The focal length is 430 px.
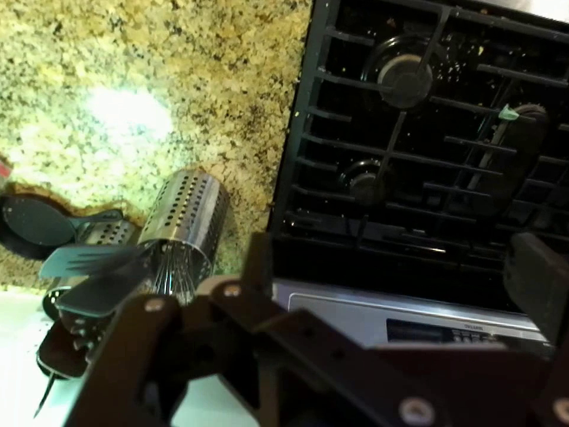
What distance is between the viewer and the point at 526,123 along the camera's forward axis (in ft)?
2.161

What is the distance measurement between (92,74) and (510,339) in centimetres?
82.2

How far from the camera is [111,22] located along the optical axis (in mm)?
618

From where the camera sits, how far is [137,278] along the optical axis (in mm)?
638

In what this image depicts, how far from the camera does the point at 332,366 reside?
0.266ft

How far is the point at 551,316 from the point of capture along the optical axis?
127 mm

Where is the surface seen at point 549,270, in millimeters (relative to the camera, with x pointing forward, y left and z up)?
(128, -81, -17)

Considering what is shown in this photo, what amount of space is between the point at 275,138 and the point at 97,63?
0.931 feet

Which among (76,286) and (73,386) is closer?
(76,286)

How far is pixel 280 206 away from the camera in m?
0.790

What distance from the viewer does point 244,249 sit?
0.881 m

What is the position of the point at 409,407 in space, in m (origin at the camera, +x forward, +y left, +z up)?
(0.069, -0.020, -0.031)

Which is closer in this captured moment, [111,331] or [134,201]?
[111,331]

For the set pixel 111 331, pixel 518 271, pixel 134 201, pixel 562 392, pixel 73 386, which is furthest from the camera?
pixel 134 201

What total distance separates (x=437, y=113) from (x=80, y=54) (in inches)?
21.17

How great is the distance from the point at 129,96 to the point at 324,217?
15.23 inches

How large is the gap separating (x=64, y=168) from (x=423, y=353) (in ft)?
2.634

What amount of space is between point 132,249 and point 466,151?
0.537 m

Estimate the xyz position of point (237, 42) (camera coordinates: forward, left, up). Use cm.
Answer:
(62.4, 6.6, 24.2)

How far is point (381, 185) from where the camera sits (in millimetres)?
748

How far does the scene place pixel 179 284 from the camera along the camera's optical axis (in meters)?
0.695

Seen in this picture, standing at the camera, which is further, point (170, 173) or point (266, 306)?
point (170, 173)

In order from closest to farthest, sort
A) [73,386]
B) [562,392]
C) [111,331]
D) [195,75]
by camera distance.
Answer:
[562,392], [111,331], [195,75], [73,386]
